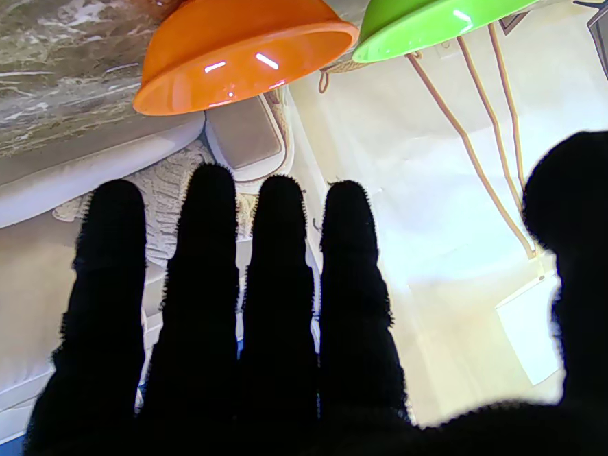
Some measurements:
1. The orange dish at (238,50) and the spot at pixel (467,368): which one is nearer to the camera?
The orange dish at (238,50)
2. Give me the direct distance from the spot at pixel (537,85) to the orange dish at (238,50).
About 78.2 cm
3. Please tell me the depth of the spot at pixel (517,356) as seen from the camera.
About 69.7 cm
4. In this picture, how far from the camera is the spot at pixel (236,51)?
About 17.7 cm
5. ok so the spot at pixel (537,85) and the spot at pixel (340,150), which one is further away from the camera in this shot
The spot at pixel (537,85)
